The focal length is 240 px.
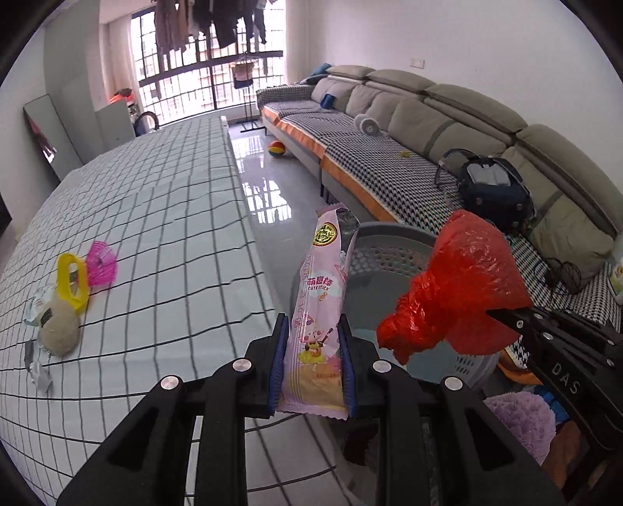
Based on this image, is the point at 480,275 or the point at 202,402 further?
the point at 480,275

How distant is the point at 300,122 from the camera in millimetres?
1542

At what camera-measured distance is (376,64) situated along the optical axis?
1.769 meters

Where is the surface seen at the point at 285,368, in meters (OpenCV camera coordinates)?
(-0.011, 0.045, 0.091)

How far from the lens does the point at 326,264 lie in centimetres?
12.4

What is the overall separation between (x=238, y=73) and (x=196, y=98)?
933 millimetres

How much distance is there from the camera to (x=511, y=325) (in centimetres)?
10.7

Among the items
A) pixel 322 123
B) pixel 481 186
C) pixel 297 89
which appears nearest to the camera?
pixel 481 186

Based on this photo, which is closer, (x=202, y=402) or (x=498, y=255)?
(x=202, y=402)

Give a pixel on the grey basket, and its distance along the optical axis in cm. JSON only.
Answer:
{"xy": [393, 249], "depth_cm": 35.4}

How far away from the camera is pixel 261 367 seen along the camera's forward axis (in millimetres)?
78

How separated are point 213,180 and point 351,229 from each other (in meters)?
0.327

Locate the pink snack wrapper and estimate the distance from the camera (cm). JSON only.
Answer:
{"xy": [321, 307], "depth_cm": 10.9}

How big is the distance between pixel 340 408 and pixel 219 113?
13.040ft

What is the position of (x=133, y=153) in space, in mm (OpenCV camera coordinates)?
(-593, -357, 569)

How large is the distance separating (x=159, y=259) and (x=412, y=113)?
5.184ft

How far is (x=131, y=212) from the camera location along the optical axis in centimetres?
32.4

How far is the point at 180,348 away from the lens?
17.7 cm

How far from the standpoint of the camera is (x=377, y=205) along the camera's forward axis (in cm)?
94.4
